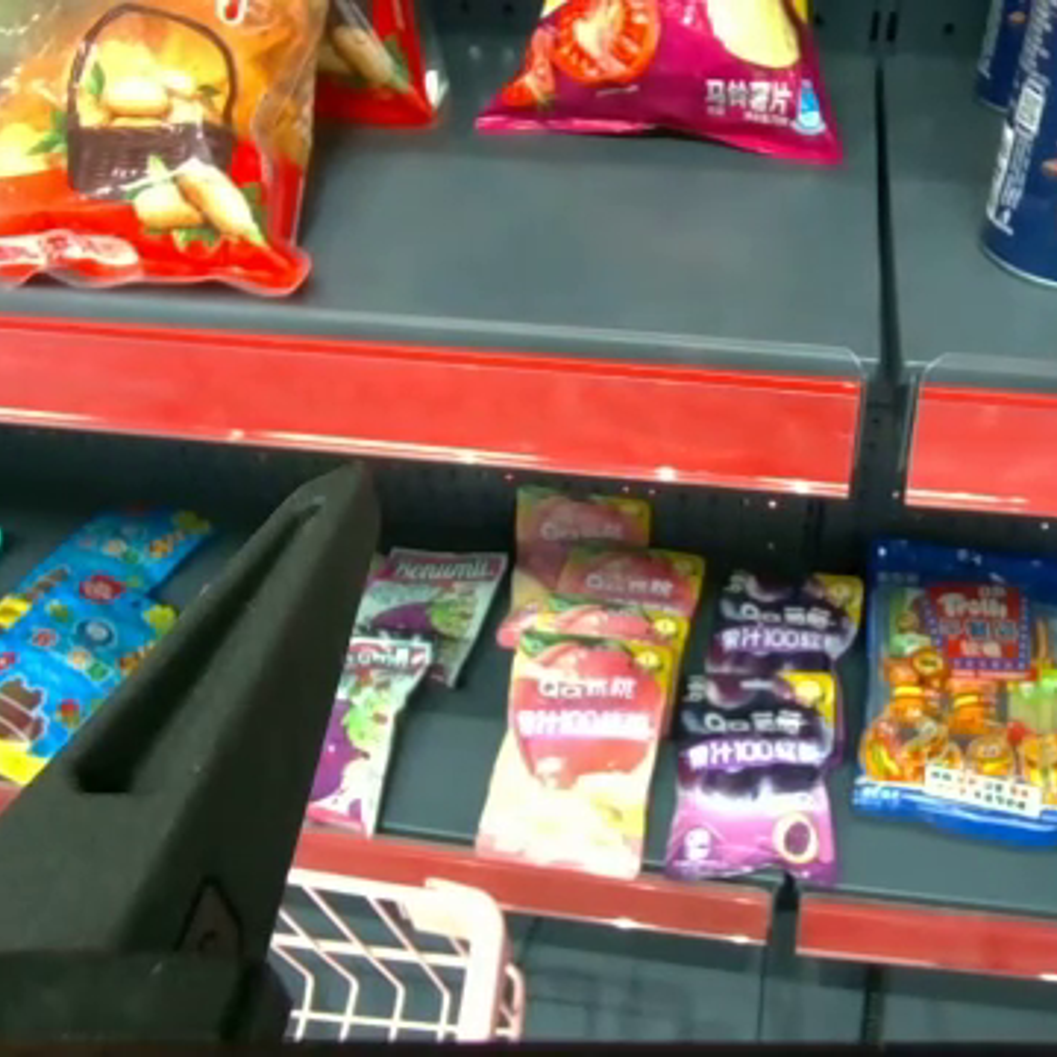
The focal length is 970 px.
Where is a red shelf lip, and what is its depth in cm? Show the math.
Location: (753, 430)
Edge pixels: (294, 447), (302, 338)
Span in the image = √((302 − 294)² + (447 − 338)²) = 109 px
Physical span ≈ 4.0 cm
Distance = focal length × physical span ÷ span in the image = 970 × 4.0 ÷ 109 = 35.6 cm
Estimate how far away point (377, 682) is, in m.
0.691
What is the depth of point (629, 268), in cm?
37.4
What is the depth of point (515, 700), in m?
0.686
